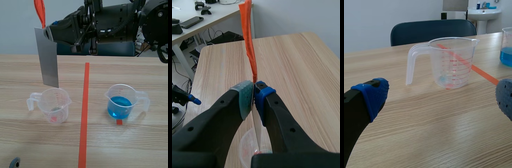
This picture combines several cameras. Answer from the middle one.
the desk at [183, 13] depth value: 102.6 cm
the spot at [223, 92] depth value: 49.3 cm
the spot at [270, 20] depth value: 106.1 cm
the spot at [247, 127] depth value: 39.4 cm
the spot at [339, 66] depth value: 51.5 cm
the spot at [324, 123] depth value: 37.1 cm
